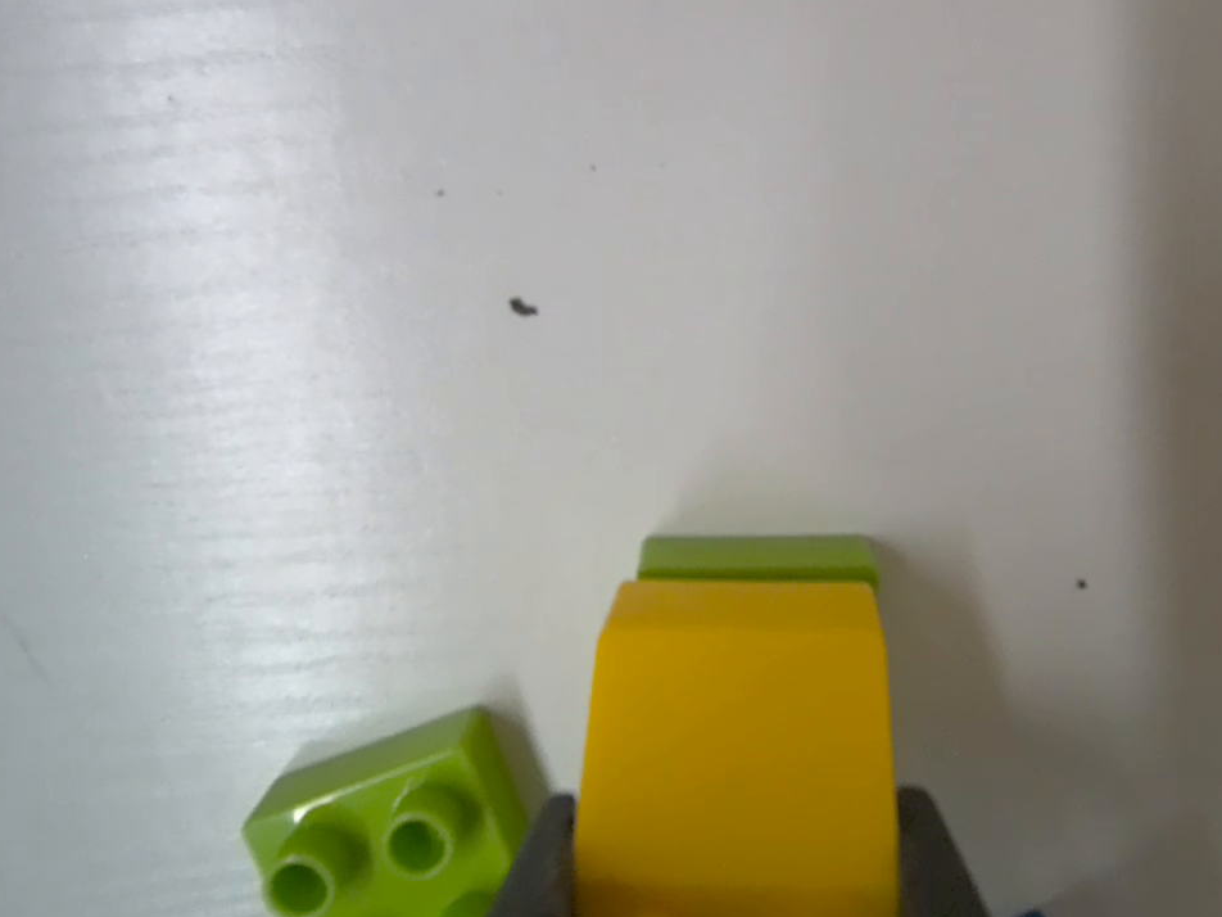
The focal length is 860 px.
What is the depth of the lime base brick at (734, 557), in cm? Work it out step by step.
Actual size ~ 3.1 cm
Opposite edges: (642, 554), (877, 563)
Size in the image = sqrt((877 - 642)**2 + (563 - 554)**2) = 235 px
Distance from the camera = focal length * actual size / size in the image = 860 * 3.1 / 235 = 11.3 cm
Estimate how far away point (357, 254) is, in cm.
10.7
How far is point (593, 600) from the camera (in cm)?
11.8
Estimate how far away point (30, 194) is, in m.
0.104
